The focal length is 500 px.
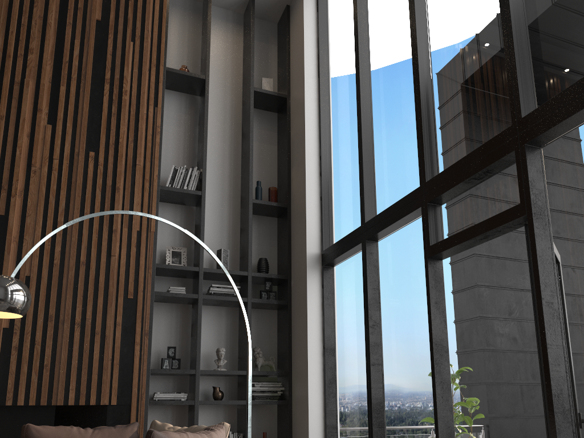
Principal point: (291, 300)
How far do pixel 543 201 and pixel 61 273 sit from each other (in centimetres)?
380

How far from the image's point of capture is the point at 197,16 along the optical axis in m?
5.95

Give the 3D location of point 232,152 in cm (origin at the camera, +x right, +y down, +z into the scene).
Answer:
(-68, -171, 578)

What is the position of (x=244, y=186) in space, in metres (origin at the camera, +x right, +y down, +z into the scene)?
(-0.52, -1.26, 5.56)

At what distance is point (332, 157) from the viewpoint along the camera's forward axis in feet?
17.2

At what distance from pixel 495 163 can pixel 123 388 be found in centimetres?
344

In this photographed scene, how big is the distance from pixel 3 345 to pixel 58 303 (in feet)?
1.77

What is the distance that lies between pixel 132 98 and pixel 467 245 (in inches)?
142

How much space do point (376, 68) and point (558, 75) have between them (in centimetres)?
217

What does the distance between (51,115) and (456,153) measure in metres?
3.64

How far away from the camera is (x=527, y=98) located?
275cm

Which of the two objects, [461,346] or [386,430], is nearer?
[386,430]

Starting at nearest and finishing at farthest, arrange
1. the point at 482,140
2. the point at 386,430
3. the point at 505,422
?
the point at 482,140 < the point at 386,430 < the point at 505,422

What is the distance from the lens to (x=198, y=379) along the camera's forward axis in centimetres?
480

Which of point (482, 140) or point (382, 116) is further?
point (382, 116)

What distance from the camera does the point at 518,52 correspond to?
2.80 metres

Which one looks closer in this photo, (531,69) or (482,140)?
(531,69)

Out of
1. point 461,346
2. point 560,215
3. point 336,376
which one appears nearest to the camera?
point 560,215

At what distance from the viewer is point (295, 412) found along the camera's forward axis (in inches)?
197

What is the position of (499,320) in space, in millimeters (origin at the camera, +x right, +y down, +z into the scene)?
(2711, 268, 6528)

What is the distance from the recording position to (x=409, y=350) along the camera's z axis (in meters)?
3.71

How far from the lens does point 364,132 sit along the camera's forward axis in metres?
4.45

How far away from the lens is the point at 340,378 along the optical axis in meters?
4.72
